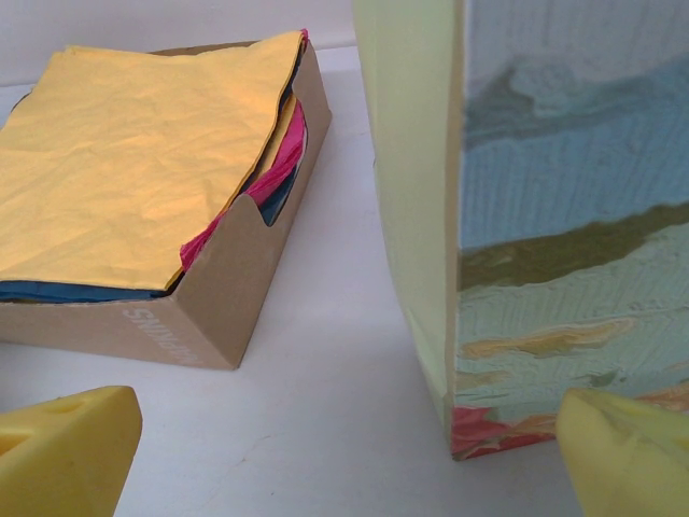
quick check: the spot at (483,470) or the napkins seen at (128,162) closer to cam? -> spot at (483,470)
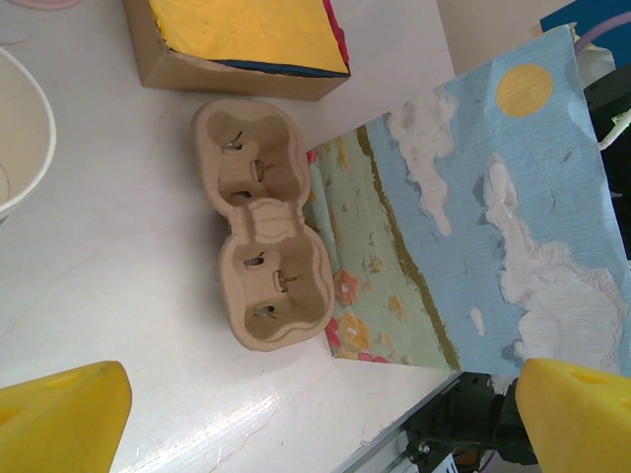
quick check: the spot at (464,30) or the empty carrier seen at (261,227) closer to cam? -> empty carrier seen at (261,227)
